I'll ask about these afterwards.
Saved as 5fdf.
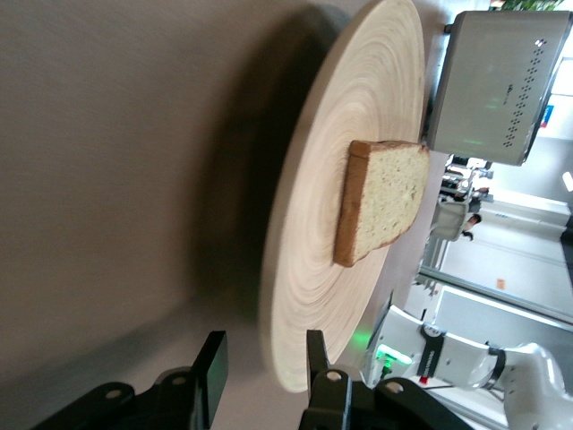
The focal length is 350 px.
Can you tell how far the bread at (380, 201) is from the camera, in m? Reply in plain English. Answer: About 0.312 metres.
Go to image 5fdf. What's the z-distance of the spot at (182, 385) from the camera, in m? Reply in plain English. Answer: 0.113 metres.
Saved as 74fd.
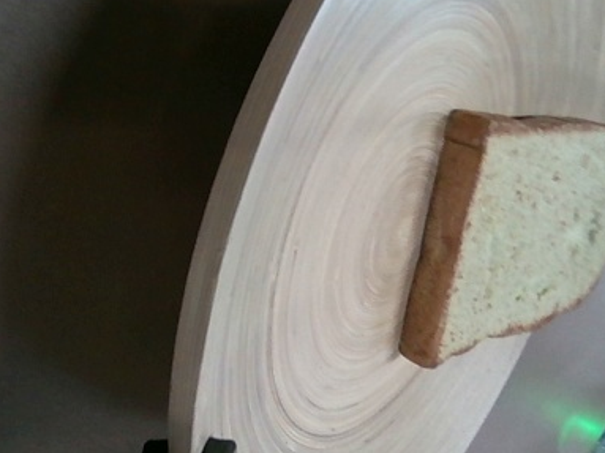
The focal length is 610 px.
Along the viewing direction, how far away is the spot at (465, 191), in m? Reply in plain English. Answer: Its depth is about 0.249 metres.
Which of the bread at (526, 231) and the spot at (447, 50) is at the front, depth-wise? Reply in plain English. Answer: The spot at (447, 50), by the look of it.
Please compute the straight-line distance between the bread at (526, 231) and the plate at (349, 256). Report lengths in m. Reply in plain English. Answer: About 0.101 metres, straight-line.
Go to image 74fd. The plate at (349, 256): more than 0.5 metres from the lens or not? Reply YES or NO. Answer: NO
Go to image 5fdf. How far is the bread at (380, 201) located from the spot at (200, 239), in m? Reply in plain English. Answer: ~0.187 metres
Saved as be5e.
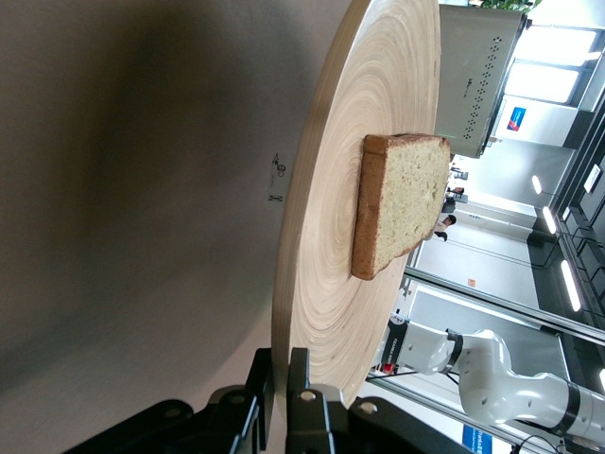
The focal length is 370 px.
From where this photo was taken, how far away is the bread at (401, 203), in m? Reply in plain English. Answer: 0.255 metres.
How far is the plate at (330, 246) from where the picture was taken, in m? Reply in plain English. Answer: The camera is 0.218 metres from the plate at (330, 246).
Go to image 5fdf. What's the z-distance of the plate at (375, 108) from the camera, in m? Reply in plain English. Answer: 0.293 metres, roughly.
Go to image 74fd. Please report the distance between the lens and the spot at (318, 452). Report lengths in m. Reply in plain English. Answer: 0.244 metres.
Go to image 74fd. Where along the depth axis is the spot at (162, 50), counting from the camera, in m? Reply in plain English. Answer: The spot at (162, 50) sits about 0.161 metres away.
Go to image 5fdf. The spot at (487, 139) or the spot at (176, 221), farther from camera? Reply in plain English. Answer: The spot at (487, 139), it's more distant.
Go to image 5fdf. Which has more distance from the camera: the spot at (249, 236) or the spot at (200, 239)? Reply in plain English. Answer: It's the spot at (249, 236).
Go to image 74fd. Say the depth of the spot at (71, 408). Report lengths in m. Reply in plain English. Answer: About 0.178 metres from the camera.
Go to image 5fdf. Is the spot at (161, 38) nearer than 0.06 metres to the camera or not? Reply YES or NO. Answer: NO
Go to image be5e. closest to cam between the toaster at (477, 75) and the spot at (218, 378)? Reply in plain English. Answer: It's the spot at (218, 378).
